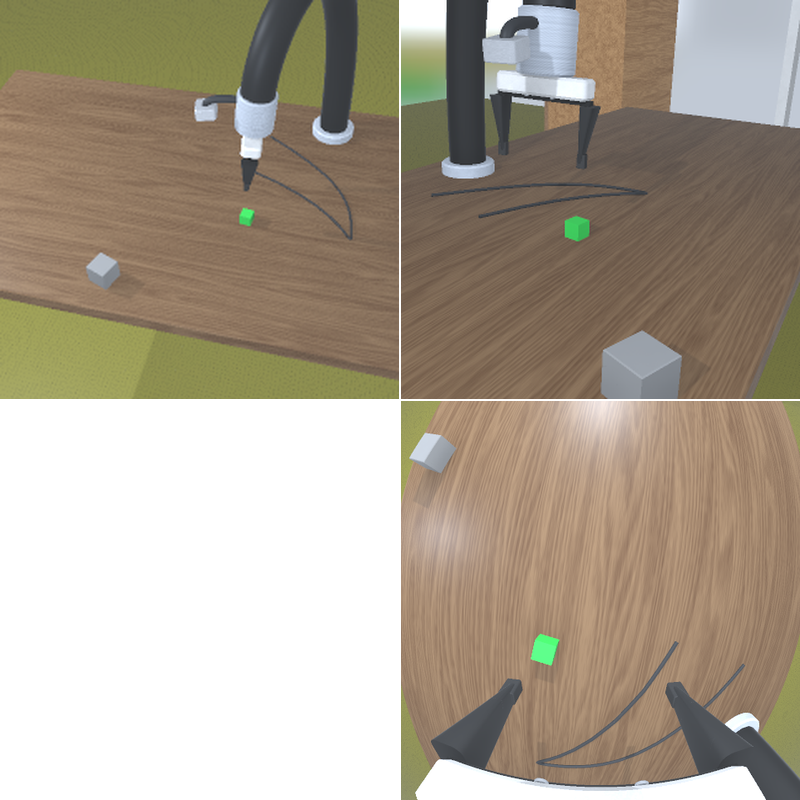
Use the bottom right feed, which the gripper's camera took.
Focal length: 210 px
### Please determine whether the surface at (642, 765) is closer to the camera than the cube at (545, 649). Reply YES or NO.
NO

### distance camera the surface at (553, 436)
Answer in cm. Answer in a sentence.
From the viewpoint of this photo, the surface at (553, 436) is 19.3 centimetres away.

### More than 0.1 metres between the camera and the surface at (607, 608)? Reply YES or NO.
YES

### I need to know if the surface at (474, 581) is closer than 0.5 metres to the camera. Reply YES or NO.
YES

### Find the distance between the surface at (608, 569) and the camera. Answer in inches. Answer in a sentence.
The camera is separated from the surface at (608, 569) by 8.5 inches.

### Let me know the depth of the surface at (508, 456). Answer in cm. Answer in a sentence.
The distance from the camera to the surface at (508, 456) is 19.3 centimetres.

